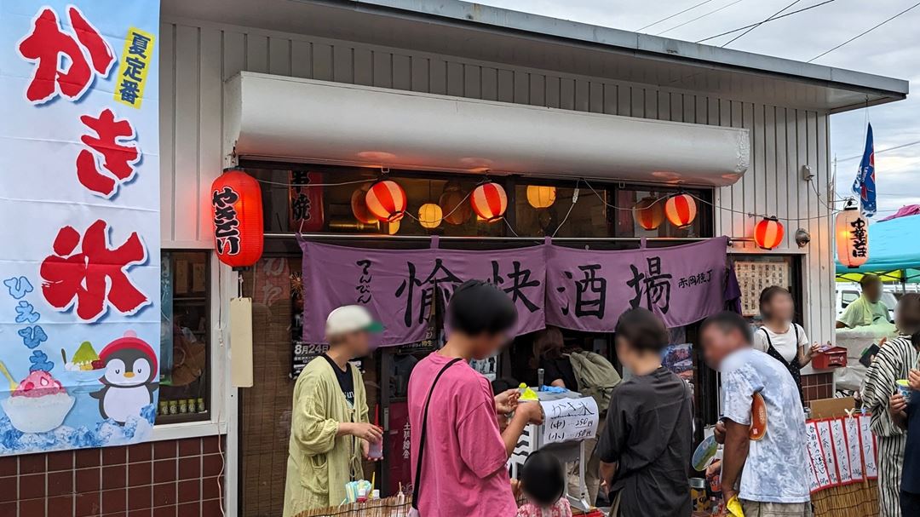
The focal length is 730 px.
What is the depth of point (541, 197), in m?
8.188
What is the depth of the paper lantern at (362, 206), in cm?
709.8
